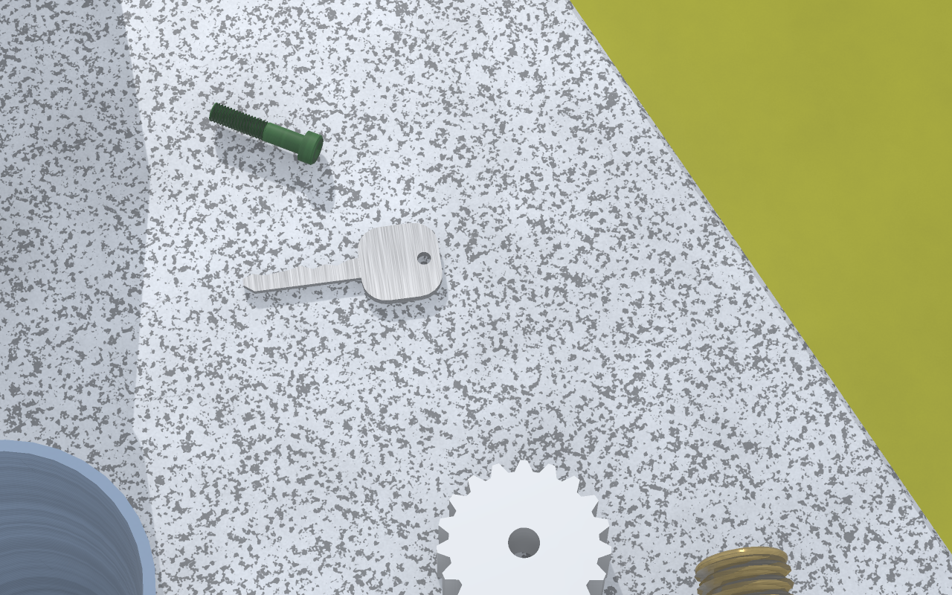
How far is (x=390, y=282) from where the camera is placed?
2.577ft

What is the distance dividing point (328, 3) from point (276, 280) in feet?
0.30

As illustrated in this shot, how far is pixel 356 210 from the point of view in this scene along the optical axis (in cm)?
79.8

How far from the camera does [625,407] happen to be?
774 mm

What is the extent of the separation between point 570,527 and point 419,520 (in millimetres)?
47

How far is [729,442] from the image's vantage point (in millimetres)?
770

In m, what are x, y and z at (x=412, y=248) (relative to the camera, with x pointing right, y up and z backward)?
(-0.018, 0.014, -0.790)

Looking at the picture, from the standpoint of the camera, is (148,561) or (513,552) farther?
(513,552)

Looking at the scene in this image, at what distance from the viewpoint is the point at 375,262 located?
2.585ft

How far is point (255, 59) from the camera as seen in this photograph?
817 millimetres

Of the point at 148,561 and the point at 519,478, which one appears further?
the point at 519,478

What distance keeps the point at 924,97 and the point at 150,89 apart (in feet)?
2.65

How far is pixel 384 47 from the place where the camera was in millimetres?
819

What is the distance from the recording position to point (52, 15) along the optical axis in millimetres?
822

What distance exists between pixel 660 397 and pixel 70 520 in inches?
6.93

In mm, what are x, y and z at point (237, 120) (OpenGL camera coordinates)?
(-70, 52, -801)
